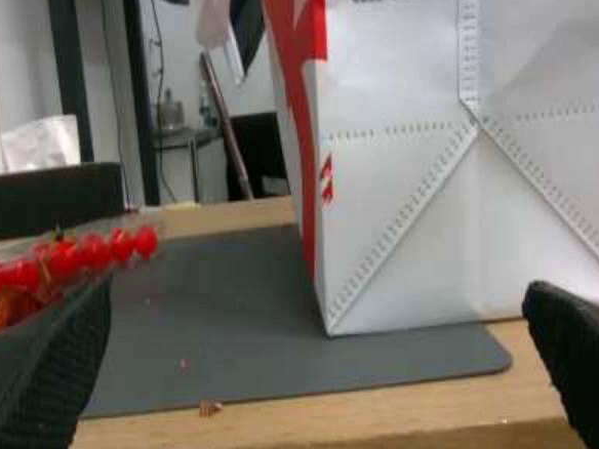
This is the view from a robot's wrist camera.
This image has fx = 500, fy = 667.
The spot at column 381, row 234 or the spot at column 24, row 140: which one is nearer the camera? Reply in plain English.

Comparing the spot at column 381, row 234 with the spot at column 24, row 140, the nearer to the camera is the spot at column 381, row 234.

depth from camera for the spot at column 574, row 113
(Unit: cm) Reply in plain English.

The range from the camera to the spot at column 574, row 113 is 27.9 centimetres.

Where along the depth axis is the spot at column 310, row 122, counting from the camera (cm)? Reply in plain English.

The spot at column 310, row 122 appears at a camera distance of 28.8 centimetres.

Depth to the spot at column 405, row 115, please. (Unit: cm) Reply in plain English.

The spot at column 405, row 115 has a depth from the camera of 27.3 centimetres.

distance camera the spot at column 334, row 123
(Unit: cm) Reply in plain English.

The distance between the camera and the spot at column 334, row 123 comes out to 27.2 centimetres.

Does the gap between the lens and the spot at column 426, row 100 exceed 20 centimetres?

Yes

